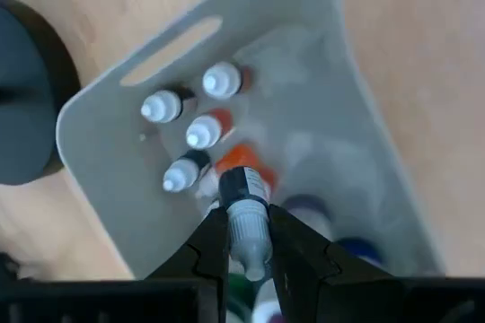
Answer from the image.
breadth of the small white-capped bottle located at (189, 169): 1.8cm
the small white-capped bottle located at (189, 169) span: 3.8cm
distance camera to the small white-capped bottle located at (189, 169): 18.0cm
